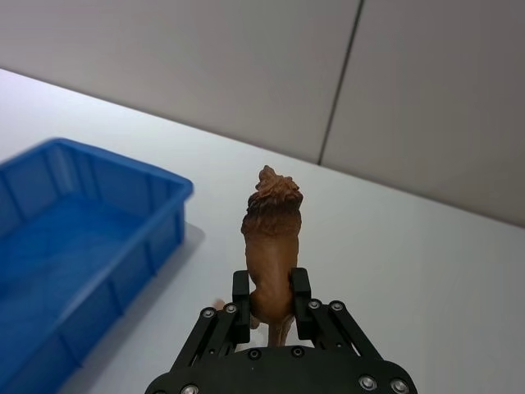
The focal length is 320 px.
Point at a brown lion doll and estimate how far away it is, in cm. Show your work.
Position in the image: (271, 222)
Endpoints: (245, 253), (297, 258)
Apparent size = √((297 - 245)² + (258 - 253)²) = 52 px
True size ≈ 2.7 cm
Depth = focal length × true size / apparent size = 320 × 2.7 / 52 = 16.6 cm
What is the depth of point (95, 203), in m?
0.374
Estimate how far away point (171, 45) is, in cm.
50.2
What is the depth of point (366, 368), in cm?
10.3
